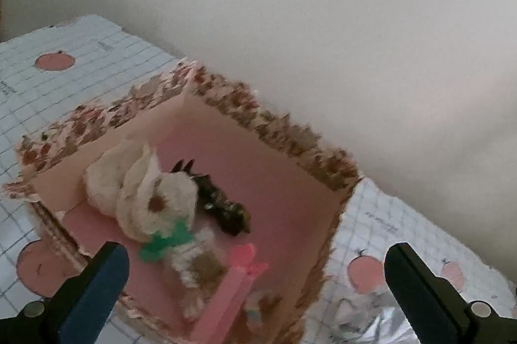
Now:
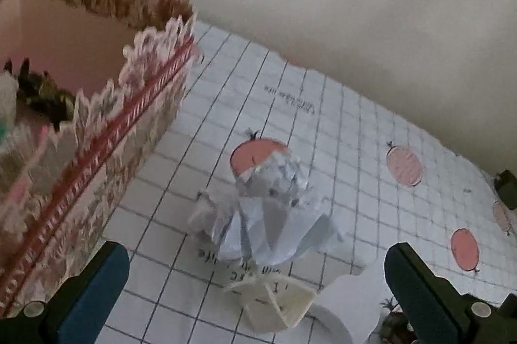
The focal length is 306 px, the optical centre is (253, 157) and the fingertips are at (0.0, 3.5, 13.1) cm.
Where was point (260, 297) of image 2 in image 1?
out of view
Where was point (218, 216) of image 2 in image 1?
[365, 316]
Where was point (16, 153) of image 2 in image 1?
[211, 254]
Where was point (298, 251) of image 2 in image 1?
[398, 337]
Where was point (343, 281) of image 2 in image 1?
out of view
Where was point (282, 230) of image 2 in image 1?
[400, 325]
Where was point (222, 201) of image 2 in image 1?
[361, 306]
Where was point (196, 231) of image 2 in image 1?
[340, 323]
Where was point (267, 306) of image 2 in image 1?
out of view
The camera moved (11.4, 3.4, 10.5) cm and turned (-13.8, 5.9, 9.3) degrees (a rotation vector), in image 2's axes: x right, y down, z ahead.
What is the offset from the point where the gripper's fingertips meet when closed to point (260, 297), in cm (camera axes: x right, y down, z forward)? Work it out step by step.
In image 1: out of view, so can't triangulate
Depth ≈ 18.1 cm
Right of the camera ≈ 0.4 cm
Down from the camera ≈ 8.9 cm
From the fingertips = (right, down, depth) − fingertips = (0.4, 8.9, 18.1) − (0.0, 3.5, 13.1) = (0.4, 5.4, 5.0) cm
Would the fingertips close on that exact spot? no
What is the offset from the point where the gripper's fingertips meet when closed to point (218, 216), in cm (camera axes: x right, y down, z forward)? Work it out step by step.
In image 1: (365, 316)
Lens distortion: too large to triangulate
Depth ≈ 17.5 cm
Right of the camera = (x − centre x) × depth / focal length = (218 − 253) × 17.5 / 306 = -2.0 cm
Down from the camera = (y − centre y) × depth / focal length = (216 − 157) × 17.5 / 306 = 3.4 cm
From the fingertips = (right, down, depth) − fingertips = (-2.0, 3.4, 17.5) − (0.0, 3.5, 13.1) = (-2.0, -0.1, 4.4) cm
Would the fingertips close on that exact spot? no
